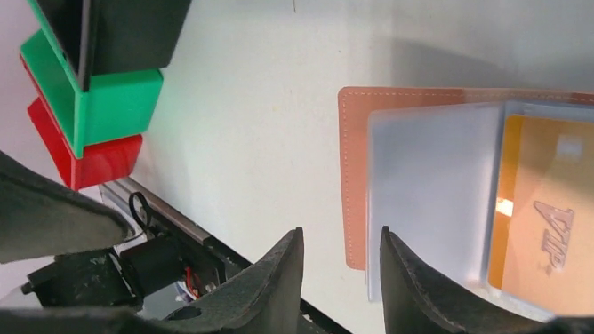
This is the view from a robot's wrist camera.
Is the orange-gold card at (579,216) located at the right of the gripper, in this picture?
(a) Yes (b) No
(a) Yes
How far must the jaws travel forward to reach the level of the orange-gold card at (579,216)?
0.7 centimeters
